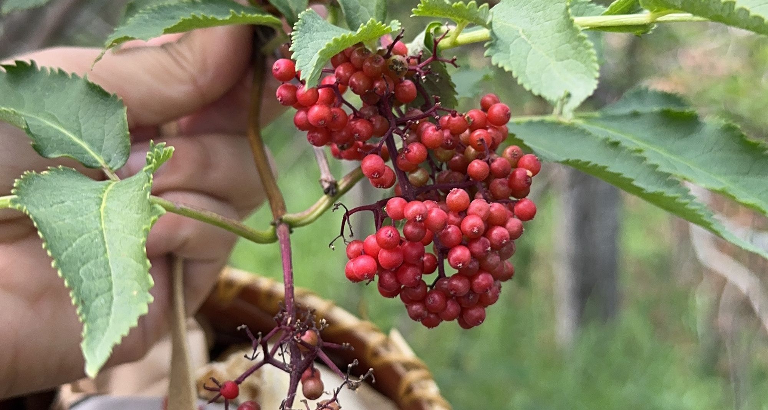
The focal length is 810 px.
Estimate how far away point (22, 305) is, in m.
0.237
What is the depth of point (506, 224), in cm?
18.6
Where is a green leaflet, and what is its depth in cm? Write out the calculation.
Position in the image: (96, 246)
Endpoints: (73, 170), (108, 356)
Size in pixels = sqrt((108 - 73)^2 + (356 - 170)^2) = 189 px
True size: about 3.7 cm
Depth = focal length * true size / size in pixels = 810 * 3.7 / 189 = 15.9 cm
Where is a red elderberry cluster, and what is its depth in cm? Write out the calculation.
Position in the image: (424, 180)
Endpoints: (346, 49), (491, 302)
Size in pixels = sqrt((491 - 346)^2 + (302 - 49)^2) = 292 px
True size: about 6.8 cm
Depth = focal length * true size / size in pixels = 810 * 6.8 / 292 = 18.9 cm
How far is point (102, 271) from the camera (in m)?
0.157
